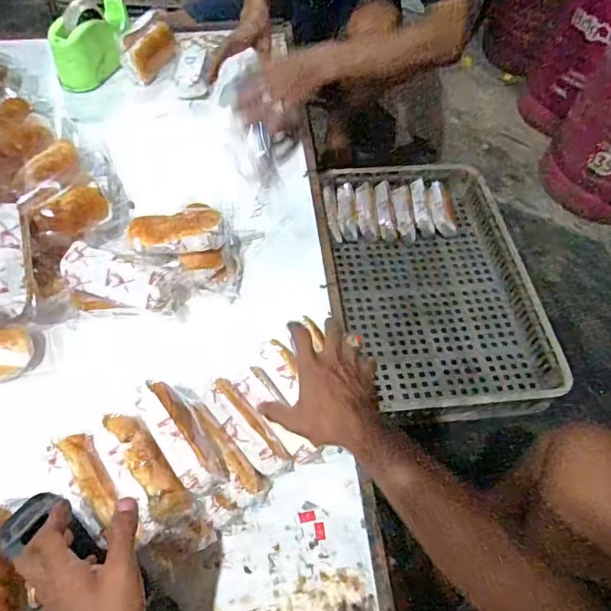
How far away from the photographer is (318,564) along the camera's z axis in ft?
1.92

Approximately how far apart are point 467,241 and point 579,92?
1.607ft

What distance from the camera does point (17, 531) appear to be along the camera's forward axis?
47.2 cm

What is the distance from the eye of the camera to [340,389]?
503 mm

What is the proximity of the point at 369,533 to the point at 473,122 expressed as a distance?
4.516ft

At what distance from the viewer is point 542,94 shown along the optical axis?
1.43 m

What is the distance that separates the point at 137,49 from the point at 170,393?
2.580 ft

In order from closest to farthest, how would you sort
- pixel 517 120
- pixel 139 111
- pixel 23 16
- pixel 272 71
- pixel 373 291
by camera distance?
pixel 272 71 → pixel 139 111 → pixel 373 291 → pixel 517 120 → pixel 23 16

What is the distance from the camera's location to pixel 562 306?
117.9 cm

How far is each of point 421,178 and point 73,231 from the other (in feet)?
2.73

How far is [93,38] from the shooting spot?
956 millimetres

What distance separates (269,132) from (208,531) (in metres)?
0.63

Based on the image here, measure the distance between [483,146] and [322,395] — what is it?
127.7 centimetres

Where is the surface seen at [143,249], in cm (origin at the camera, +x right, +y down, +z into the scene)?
(-22.6, -7.8, 68.1)

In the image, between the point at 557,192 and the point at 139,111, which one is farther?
the point at 557,192

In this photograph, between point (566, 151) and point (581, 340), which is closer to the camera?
point (581, 340)

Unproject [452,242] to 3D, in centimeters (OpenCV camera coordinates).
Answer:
(34.4, -14.8, 119.2)

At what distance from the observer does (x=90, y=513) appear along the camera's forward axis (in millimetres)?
479

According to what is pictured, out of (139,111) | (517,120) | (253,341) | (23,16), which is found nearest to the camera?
(253,341)

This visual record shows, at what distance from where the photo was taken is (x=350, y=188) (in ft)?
3.93

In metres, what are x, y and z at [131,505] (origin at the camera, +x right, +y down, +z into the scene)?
(-0.145, 0.166, 0.401)

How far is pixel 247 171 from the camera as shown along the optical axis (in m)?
0.86

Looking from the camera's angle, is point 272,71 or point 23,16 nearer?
point 272,71
